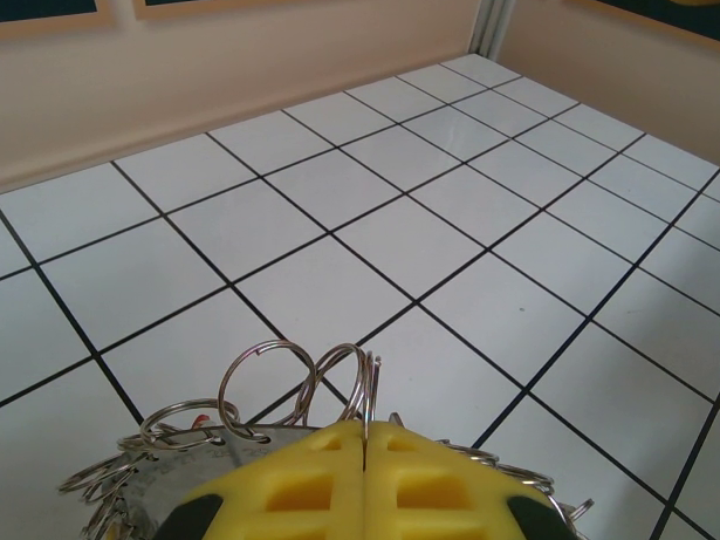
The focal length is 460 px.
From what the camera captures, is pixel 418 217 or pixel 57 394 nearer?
pixel 57 394

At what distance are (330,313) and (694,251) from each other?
1.225ft

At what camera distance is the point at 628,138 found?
61.3 centimetres

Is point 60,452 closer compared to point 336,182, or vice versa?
point 60,452

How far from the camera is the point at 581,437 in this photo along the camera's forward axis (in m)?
0.29

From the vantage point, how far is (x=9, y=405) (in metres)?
0.26

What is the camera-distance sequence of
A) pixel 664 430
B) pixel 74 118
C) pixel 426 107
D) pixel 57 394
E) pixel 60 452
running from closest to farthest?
pixel 60 452 → pixel 57 394 → pixel 664 430 → pixel 74 118 → pixel 426 107

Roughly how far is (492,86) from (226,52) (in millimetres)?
385

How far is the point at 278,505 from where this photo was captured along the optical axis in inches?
2.87

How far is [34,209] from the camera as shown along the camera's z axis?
0.38 metres

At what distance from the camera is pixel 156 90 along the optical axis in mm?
469

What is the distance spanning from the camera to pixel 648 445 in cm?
29.5

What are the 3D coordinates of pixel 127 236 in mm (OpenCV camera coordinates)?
(-187, -27, 369)

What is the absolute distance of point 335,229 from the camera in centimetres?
40.9

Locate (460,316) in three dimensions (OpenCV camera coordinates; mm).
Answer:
(77, 36, 353)

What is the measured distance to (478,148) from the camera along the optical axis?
0.54 meters

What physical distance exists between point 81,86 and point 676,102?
2.453 ft

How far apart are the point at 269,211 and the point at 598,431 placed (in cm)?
30.5

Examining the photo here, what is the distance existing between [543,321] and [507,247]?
0.277 feet

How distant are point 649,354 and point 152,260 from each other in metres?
0.39

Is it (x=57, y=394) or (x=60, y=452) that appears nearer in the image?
(x=60, y=452)

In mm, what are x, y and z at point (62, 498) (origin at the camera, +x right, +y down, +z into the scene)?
(-152, 116, 232)

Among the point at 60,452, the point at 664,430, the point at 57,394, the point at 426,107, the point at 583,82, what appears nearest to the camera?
the point at 60,452
